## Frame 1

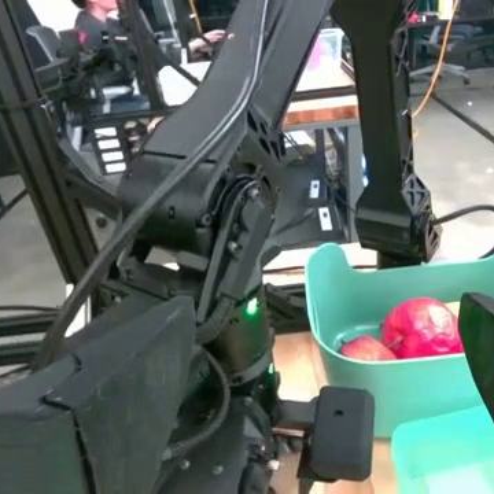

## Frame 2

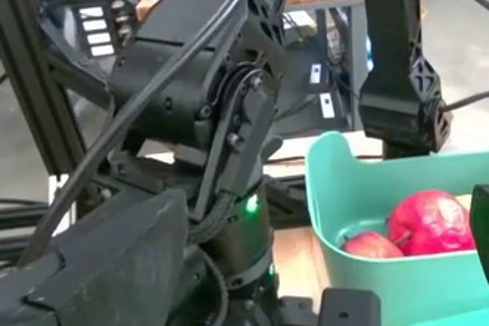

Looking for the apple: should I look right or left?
right

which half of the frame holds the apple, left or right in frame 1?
right

